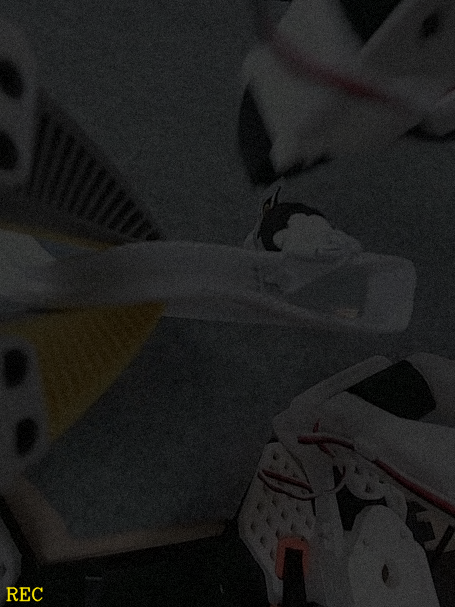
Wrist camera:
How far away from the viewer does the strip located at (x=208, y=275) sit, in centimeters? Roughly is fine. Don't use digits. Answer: twelve centimetres
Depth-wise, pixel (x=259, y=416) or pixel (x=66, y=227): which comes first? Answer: pixel (x=66, y=227)
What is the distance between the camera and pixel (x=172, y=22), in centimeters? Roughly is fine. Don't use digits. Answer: thirty-nine centimetres
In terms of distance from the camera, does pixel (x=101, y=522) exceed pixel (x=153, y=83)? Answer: no
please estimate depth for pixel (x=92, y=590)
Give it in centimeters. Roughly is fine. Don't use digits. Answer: nineteen centimetres
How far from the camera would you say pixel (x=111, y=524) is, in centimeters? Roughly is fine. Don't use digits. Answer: twenty-three centimetres
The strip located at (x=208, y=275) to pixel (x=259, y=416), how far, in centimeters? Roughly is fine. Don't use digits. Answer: seventeen centimetres
